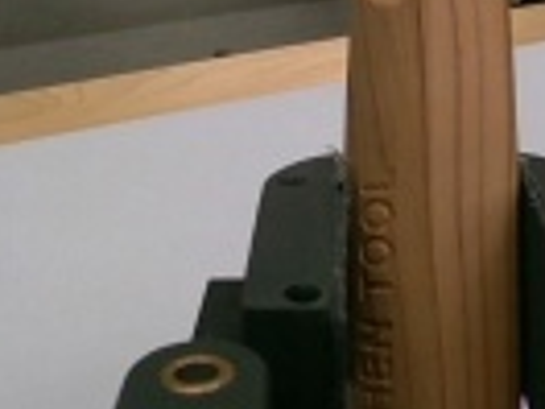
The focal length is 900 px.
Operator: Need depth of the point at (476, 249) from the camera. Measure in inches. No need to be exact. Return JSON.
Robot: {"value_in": 4}
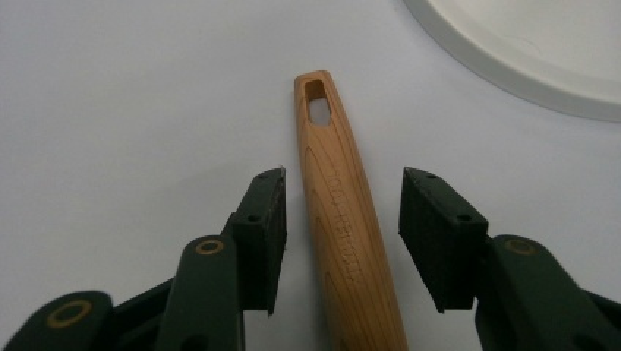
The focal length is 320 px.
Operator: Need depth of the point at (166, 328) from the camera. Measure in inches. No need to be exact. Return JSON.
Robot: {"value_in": 2}
